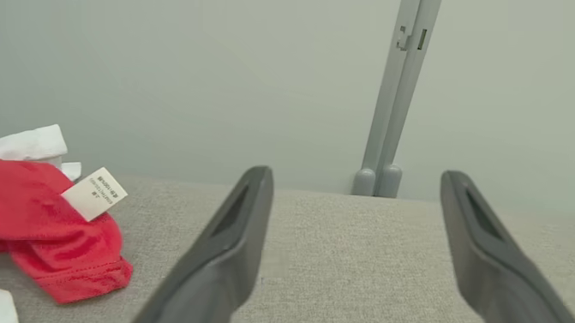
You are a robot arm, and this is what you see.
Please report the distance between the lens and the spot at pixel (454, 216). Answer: 8.7 cm
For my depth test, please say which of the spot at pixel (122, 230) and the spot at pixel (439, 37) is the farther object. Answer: The spot at pixel (439, 37)
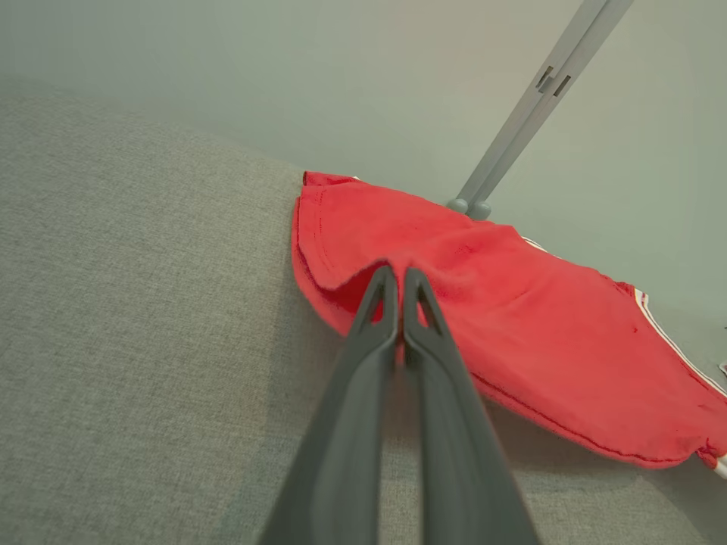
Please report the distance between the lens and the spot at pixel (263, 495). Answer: 15.6 cm
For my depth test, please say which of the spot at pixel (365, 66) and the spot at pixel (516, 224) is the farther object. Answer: The spot at pixel (516, 224)
